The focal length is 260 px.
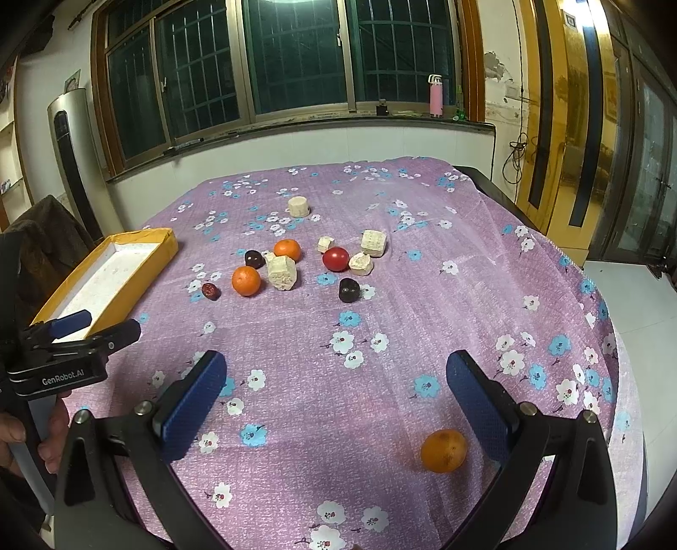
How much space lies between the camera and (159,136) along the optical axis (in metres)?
1.33

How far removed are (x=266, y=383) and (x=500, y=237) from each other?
0.36m

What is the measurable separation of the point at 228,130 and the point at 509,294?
1617mm

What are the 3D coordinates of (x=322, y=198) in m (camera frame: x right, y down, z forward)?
(-0.026, -0.161, 0.505)

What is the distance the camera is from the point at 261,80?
1145mm

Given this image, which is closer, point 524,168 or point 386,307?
point 386,307

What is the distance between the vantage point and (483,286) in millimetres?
250

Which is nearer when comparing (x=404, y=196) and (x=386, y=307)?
(x=386, y=307)

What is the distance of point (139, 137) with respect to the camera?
1.34 metres

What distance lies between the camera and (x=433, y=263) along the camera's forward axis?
298mm

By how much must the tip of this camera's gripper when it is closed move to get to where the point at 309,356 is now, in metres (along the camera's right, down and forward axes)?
(-0.024, 0.032, 0.094)

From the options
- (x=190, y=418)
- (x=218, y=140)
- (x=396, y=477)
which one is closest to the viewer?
(x=190, y=418)

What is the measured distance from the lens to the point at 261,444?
0.16 meters

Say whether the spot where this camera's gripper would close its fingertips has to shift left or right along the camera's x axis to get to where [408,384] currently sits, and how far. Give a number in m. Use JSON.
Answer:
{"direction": "right", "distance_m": 0.057}

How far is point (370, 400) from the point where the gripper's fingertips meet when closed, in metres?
0.08

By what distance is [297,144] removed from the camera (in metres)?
1.25

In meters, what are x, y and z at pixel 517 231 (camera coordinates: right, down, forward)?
(0.271, -0.071, 0.315)

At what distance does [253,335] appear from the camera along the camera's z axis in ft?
0.81

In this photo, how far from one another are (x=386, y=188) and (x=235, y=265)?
33.3cm

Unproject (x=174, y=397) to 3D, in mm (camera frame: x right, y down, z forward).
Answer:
(-54, 40, 69)

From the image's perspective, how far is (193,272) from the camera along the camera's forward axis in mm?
347

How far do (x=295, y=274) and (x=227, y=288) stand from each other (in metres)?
0.09

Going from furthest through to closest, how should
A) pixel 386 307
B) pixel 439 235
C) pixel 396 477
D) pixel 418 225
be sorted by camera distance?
1. pixel 418 225
2. pixel 439 235
3. pixel 386 307
4. pixel 396 477

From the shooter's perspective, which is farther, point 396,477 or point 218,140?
point 218,140

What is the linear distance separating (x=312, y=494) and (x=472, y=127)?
148.5 centimetres

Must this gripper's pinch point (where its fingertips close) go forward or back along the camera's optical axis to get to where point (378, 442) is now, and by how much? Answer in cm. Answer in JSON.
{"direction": "forward", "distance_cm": 2.5}

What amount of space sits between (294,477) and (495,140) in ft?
5.07
